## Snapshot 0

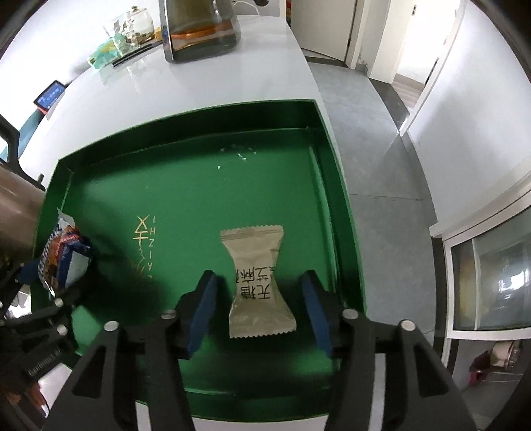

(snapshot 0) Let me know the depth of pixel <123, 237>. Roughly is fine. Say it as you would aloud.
six inches
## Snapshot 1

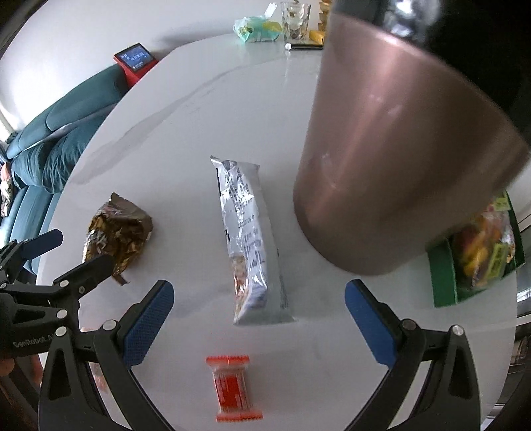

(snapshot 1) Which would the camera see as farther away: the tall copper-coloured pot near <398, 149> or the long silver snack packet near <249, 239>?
the long silver snack packet
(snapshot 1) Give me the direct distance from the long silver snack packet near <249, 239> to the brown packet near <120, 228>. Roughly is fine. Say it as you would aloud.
five inches
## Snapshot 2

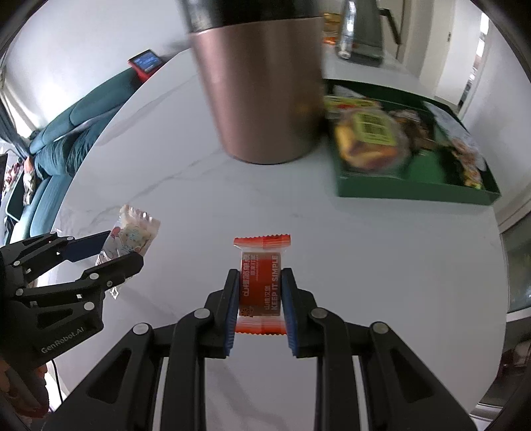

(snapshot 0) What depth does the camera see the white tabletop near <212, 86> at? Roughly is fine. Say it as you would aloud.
eight inches
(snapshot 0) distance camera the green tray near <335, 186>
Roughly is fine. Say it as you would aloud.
five inches
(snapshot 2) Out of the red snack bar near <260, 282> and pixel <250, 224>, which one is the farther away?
pixel <250, 224>
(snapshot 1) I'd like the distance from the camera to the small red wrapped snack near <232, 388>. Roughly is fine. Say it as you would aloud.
four inches
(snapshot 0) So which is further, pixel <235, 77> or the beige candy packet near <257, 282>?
pixel <235, 77>
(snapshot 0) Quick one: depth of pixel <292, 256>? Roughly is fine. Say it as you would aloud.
five inches
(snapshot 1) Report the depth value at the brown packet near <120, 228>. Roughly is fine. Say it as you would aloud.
six inches
